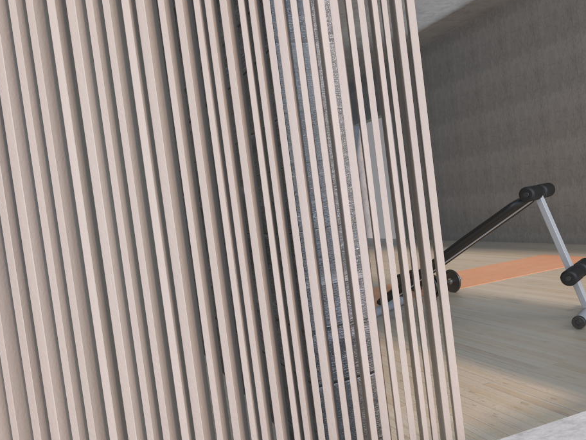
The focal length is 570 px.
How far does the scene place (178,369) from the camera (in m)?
1.01

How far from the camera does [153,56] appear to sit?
39.7 inches

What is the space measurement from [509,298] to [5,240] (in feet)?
11.6

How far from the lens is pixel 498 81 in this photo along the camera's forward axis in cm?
681

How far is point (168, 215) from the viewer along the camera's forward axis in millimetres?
1009

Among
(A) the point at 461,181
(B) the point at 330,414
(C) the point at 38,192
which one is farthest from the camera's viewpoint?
(A) the point at 461,181

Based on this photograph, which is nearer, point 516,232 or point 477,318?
point 477,318

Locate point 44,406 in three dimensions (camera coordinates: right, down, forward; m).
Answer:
(-0.42, 0.31, 0.95)

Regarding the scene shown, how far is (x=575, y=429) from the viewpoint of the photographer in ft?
4.03

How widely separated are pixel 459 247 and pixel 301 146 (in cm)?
243

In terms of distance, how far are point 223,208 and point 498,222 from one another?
256cm

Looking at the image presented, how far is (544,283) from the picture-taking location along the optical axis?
13.7ft

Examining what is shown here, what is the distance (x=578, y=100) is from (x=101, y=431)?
5998 mm

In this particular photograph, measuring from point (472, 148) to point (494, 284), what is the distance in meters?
3.39

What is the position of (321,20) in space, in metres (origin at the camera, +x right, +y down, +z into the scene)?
(0.06, -0.39, 1.12)

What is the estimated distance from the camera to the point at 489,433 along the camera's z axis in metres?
1.85

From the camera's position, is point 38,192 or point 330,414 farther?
point 330,414

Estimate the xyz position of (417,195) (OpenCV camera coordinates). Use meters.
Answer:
(0.26, -0.05, 1.19)

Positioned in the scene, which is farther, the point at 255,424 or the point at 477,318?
the point at 477,318

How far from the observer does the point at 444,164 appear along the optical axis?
26.1ft

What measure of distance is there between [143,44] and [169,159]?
20 cm

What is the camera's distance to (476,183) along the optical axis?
7.40 meters

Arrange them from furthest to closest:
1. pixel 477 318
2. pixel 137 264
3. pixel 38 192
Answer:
pixel 477 318 → pixel 137 264 → pixel 38 192
